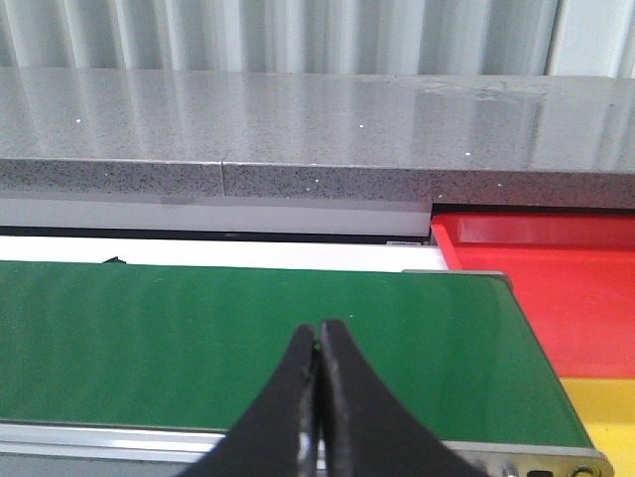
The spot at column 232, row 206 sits 21.1 inches from the camera.
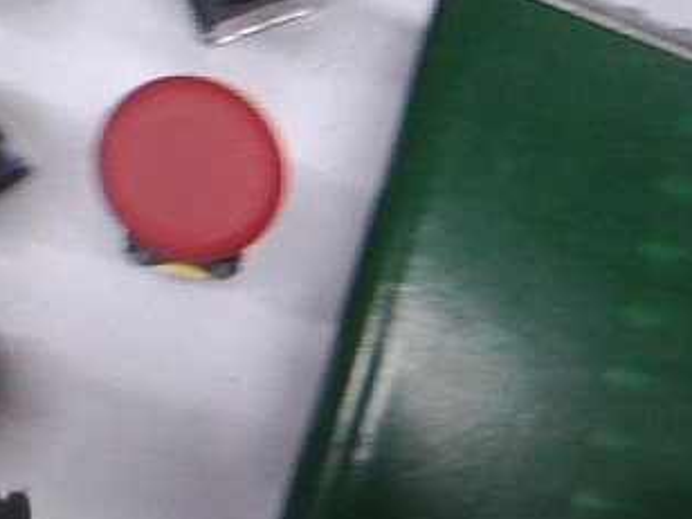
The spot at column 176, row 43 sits 11.8 inches from the camera.
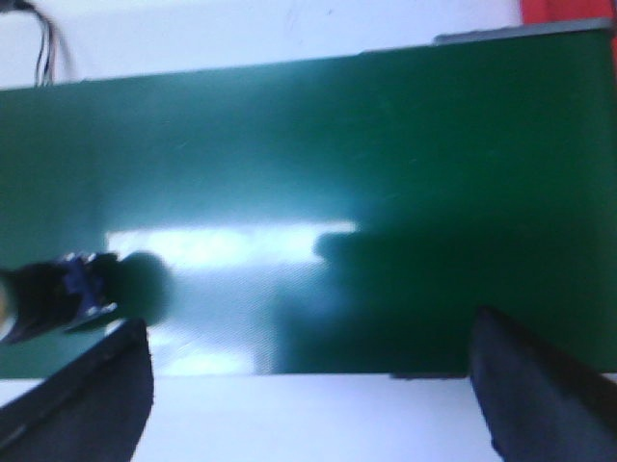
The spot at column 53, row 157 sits 9.0 inches from the camera.
